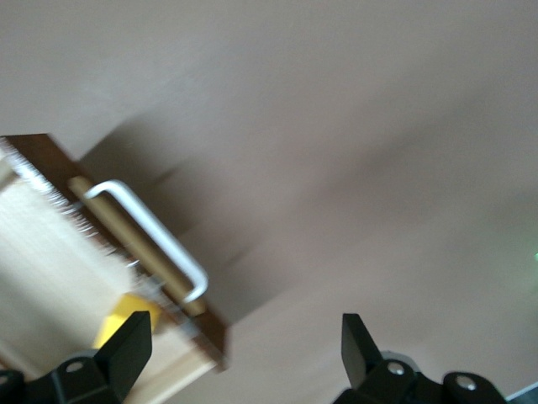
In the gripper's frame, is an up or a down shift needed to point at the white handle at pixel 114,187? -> up
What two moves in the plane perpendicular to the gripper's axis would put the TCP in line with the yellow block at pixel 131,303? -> 159 mm left / 91 mm down
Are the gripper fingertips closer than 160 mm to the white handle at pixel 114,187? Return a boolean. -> false
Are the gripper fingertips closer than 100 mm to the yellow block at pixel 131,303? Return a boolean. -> false
